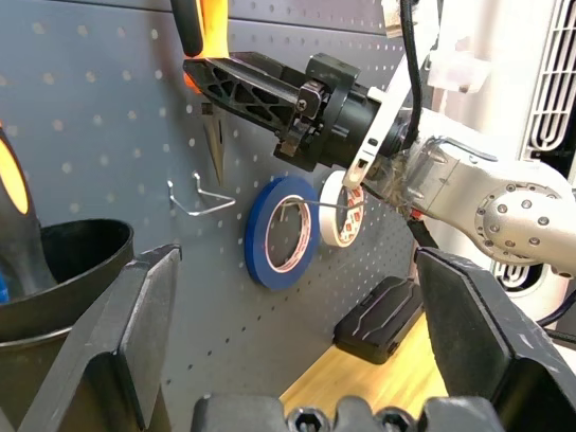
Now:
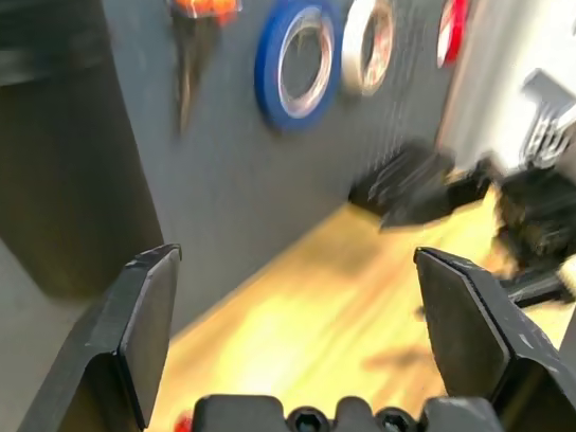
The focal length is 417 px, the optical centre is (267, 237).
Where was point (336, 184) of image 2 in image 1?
[321, 328]
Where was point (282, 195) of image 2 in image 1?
[270, 345]
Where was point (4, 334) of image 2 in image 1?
out of view
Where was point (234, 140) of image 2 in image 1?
[226, 301]
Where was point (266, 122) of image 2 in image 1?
[255, 282]
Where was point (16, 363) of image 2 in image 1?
out of view
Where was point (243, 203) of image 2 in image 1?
[234, 358]
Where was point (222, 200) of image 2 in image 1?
[215, 357]
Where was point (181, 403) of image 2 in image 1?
out of view
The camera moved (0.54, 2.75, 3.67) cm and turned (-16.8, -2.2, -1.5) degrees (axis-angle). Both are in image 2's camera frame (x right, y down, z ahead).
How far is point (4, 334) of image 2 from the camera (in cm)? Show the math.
In image 1: out of view, so can't triangulate
Estimated depth ≈ 26.8 cm
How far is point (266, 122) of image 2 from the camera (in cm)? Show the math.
In image 1: (255, 282)
Lens distortion: small
Corrected for the turn = (255, 282) rotated by (16.8, 2.2, 1.5) degrees = (272, 159)
Disparity in y = 159 - 122 = 37 px
Pixels from centre = 159 - 237 = -78 px
Depth = (focal length * move down - pixels from centre * move ahead) / disparity = (417 * 2.75 - (-78) * 3.67) / 37 = (1146.75 - (-286.26)) / 37 = 1433.01 / 37 = 38.7 cm
